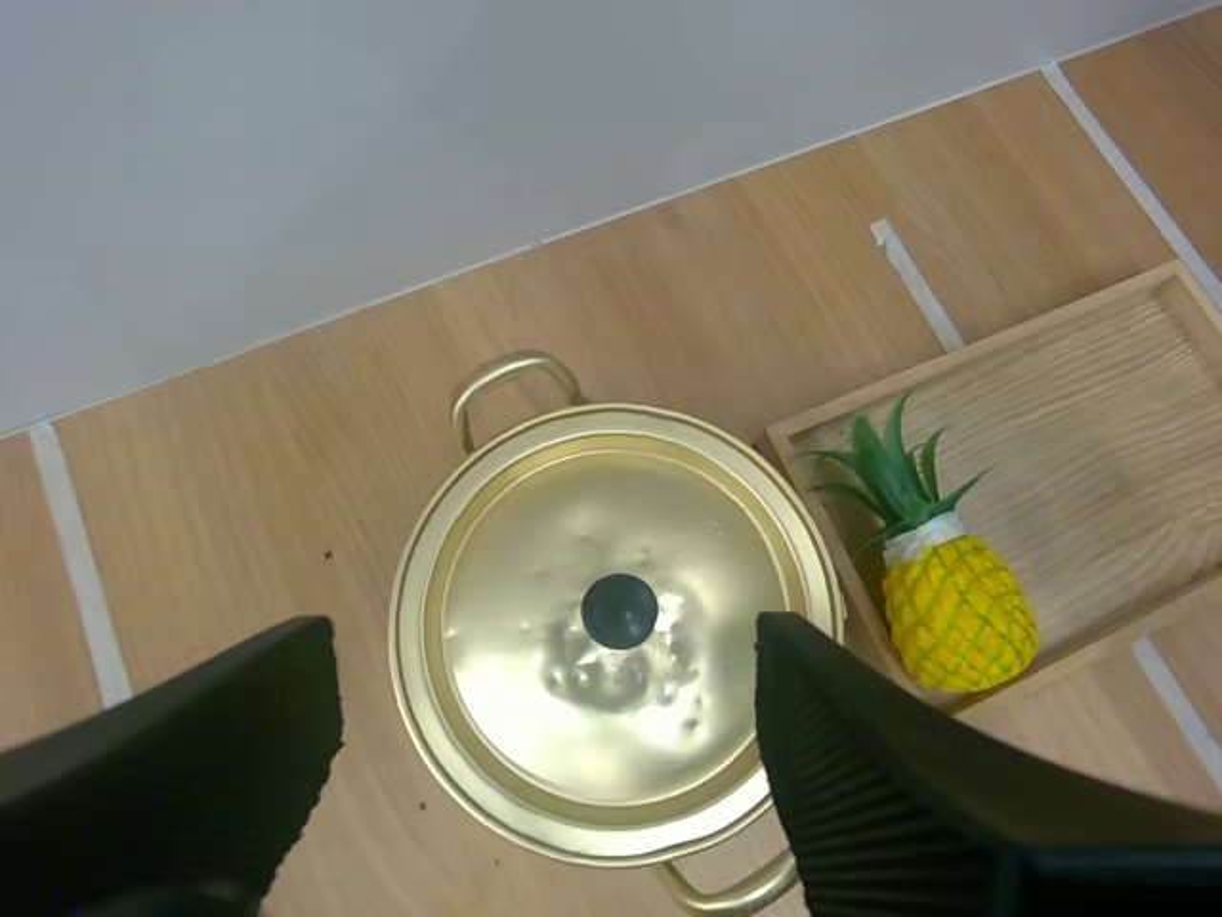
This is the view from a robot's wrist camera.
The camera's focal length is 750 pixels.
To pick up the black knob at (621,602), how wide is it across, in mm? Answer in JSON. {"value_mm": 26}
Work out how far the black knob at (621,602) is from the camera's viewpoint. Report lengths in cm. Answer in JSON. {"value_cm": 25.7}
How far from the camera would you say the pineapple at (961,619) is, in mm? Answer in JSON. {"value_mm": 299}
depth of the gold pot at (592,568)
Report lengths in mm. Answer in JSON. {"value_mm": 287}
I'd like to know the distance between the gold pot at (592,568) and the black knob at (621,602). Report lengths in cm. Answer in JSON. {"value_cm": 3.3}
